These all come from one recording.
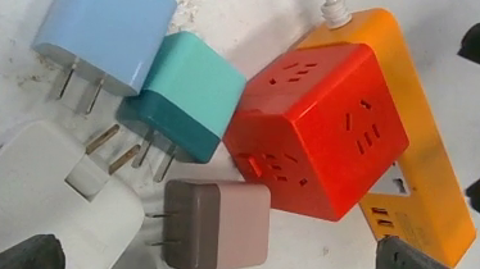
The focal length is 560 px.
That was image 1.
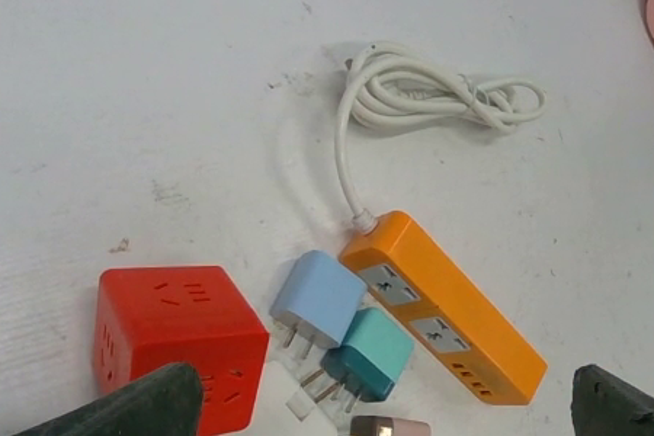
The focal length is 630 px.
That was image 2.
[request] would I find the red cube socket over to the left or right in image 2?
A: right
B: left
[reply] B: left
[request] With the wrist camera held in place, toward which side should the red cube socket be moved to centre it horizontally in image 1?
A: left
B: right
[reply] A: left
